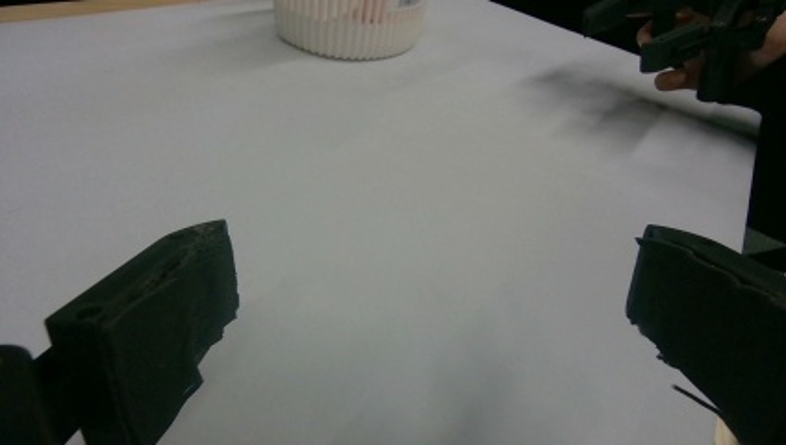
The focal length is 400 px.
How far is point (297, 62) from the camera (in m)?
0.342
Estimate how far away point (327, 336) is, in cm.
16.0
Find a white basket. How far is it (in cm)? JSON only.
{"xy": [356, 30], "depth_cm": 34.1}
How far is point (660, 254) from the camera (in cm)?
7.9
